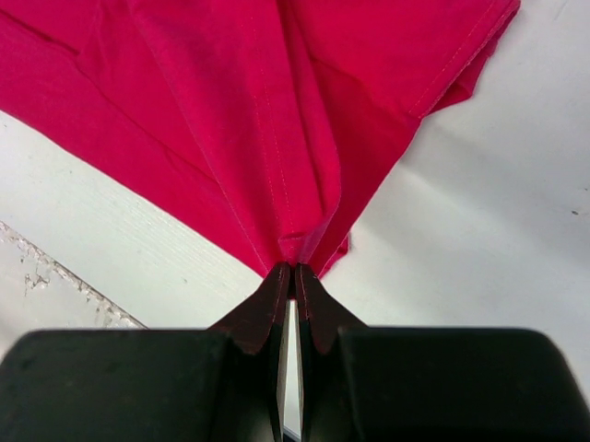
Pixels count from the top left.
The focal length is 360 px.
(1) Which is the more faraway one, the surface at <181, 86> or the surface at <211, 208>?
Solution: The surface at <211, 208>.
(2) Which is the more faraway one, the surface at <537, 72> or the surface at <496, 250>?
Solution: The surface at <496, 250>.
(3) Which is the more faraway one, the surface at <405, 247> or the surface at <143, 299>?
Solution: The surface at <143, 299>.
